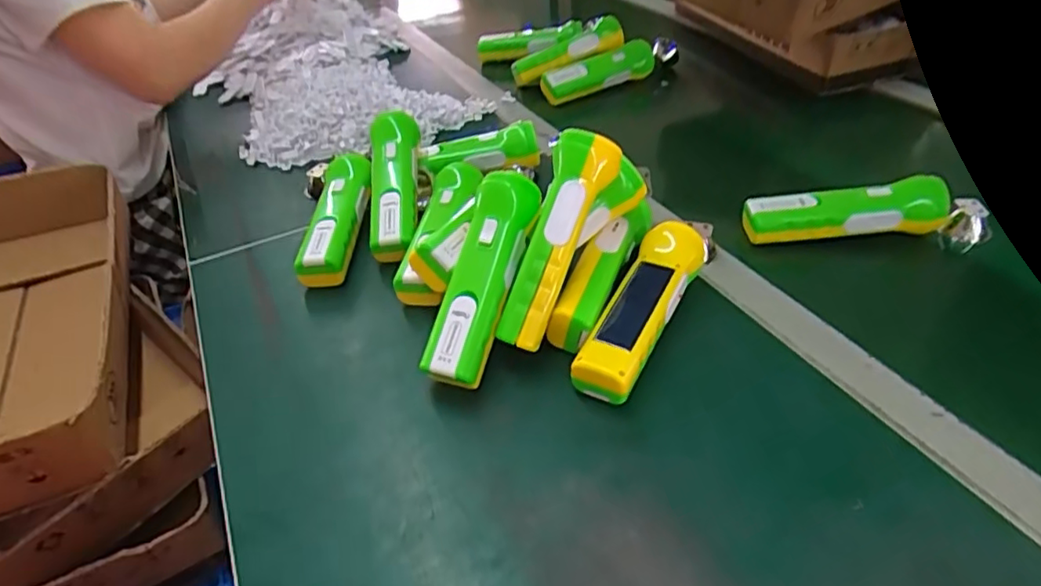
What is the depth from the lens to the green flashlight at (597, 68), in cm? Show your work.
Edge pixels: (543, 95), (653, 53)
True size parallel to the image plane ≈ 16.7 cm
Size in the image = √((653 − 543)² + (95 − 53)²) = 118 px
Focal length ≈ 620 px
Depth = focal length × true size / size in the image = 620 × 16.7 / 118 = 87.7 cm
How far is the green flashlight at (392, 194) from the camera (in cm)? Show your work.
Edge pixels: (396, 109), (396, 262)
True size parallel to the image plane ≈ 14.9 cm
Size in the image = 262 − 109 = 153 px
Depth = focal length × true size / size in the image = 620 × 14.9 / 153 = 60.4 cm
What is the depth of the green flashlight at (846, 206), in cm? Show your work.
Edge pixels: (741, 215), (951, 202)
True size parallel to the image plane ≈ 18.9 cm
Size in the image = √((951 − 741)² + (215 − 202)²) = 210 px
Depth = focal length × true size / size in the image = 620 × 18.9 / 210 = 55.8 cm
